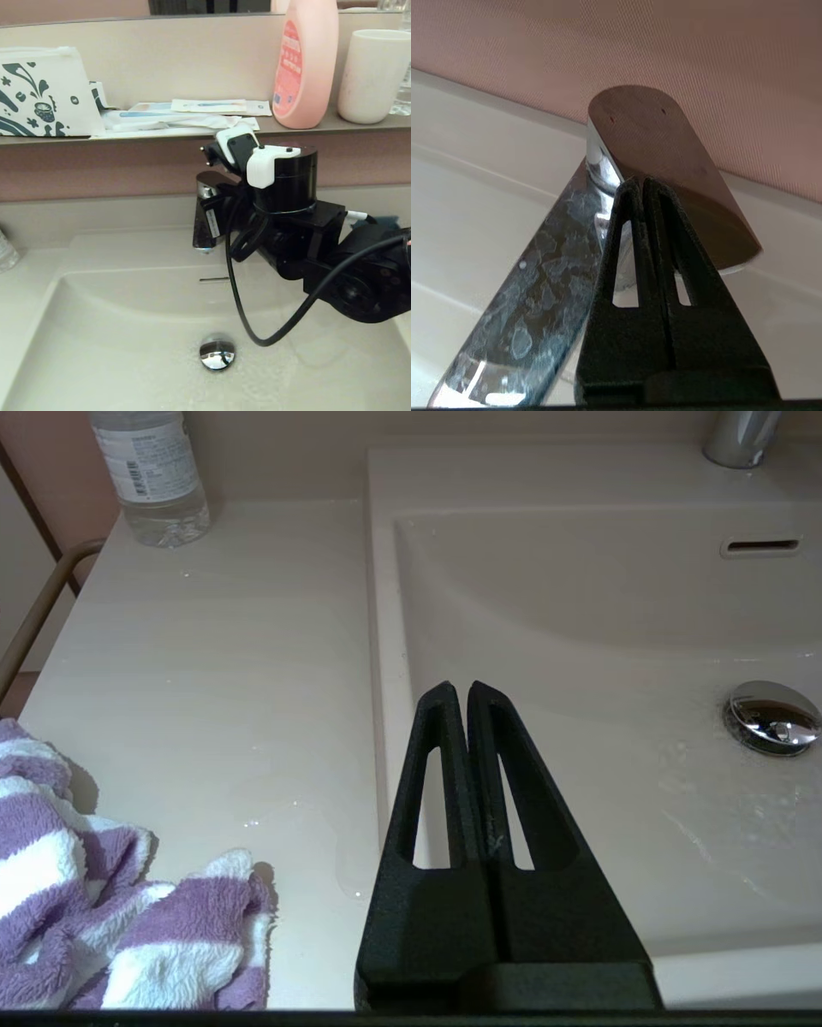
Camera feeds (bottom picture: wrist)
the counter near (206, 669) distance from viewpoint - 14 inches
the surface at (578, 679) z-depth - 18 inches
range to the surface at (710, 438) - 18 inches
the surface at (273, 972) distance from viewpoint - 9 inches
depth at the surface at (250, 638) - 15 inches
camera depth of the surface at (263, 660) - 14 inches
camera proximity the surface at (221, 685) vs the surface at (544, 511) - The surface at (221, 685)
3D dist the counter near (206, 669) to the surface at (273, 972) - 8 inches
